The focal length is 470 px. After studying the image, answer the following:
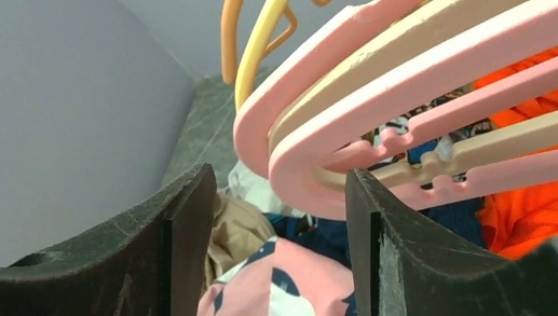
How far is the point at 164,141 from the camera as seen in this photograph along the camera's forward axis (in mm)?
947

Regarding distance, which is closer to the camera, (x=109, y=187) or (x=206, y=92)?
(x=109, y=187)

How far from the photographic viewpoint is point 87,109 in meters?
0.808

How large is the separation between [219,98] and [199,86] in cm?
8.1

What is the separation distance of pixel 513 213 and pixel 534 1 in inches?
16.31

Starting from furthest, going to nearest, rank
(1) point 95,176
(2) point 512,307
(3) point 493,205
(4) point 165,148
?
(4) point 165,148, (1) point 95,176, (3) point 493,205, (2) point 512,307

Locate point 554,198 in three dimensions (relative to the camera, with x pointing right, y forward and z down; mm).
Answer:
(277, 462, 41)

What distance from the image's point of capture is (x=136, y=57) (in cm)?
90.0

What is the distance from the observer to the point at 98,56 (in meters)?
0.831

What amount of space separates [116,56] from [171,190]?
0.812 meters

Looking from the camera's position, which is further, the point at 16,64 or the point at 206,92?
the point at 206,92

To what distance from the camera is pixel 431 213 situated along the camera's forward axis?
464mm

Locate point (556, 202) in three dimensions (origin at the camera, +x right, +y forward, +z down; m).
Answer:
(0.280, 0.464, 0.045)

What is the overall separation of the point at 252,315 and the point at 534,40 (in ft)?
1.392

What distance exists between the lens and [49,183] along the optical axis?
74.9 cm

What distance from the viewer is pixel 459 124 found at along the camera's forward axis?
19.9 centimetres

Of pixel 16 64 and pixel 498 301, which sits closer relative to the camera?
pixel 498 301

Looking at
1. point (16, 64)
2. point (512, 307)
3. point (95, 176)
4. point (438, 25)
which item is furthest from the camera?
point (95, 176)

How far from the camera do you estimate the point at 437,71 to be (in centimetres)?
14.2

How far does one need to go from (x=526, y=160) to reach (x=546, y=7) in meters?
0.101

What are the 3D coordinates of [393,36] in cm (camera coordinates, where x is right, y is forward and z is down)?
(3.9, 15.4, -4.1)

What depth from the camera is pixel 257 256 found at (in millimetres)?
522

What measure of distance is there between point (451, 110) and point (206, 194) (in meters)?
0.113
